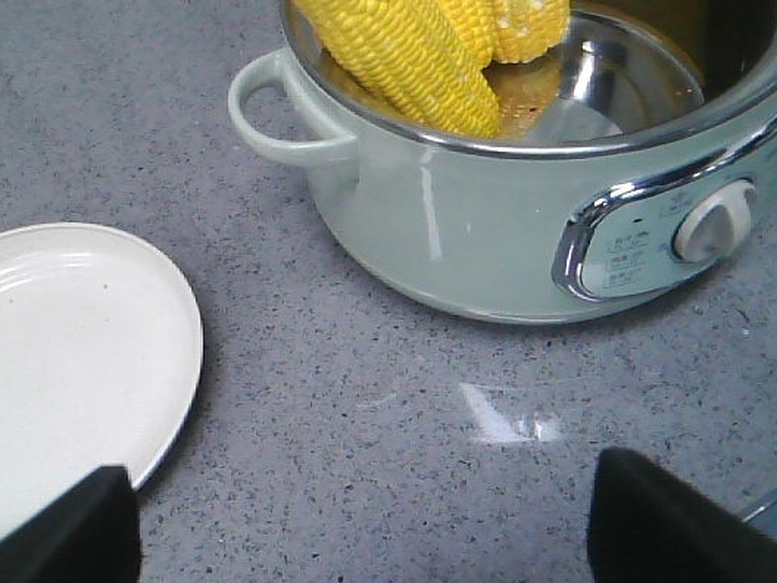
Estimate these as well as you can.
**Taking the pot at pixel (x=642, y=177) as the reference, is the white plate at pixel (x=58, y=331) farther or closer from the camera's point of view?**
Farther.

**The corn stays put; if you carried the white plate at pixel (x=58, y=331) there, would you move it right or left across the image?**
Right.

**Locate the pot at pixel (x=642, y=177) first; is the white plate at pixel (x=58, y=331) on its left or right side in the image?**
Left.

